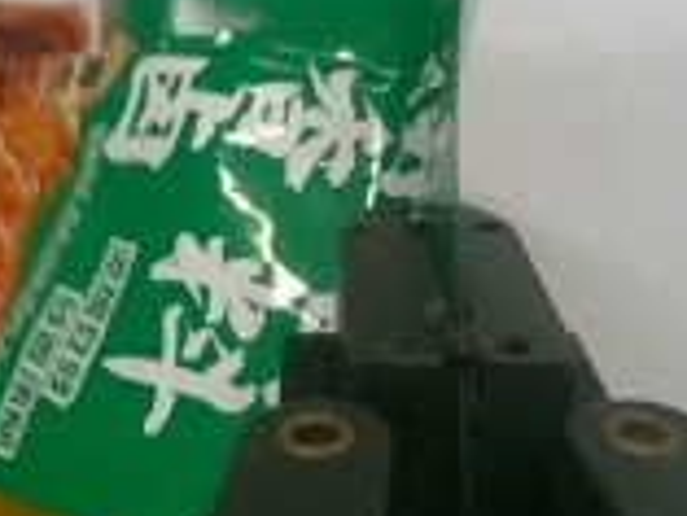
Compute the norm of the vector from the surface at <286, 247> to the surface at <557, 133>. I need it in cm. Roughly is fine. Write numbers in words. six centimetres
distance from the surface at <229, 129> to the surface at <181, 129> (cm)? Roughly is fine. Write numbers in words. one centimetre
depth of the surface at <330, 487>
I need it in cm. Roughly is fine. Write numbers in words. seven centimetres
how far the surface at <168, 159> from the surface at <321, 150>
I need it in cm. Roughly is fine. Write numbers in words. three centimetres
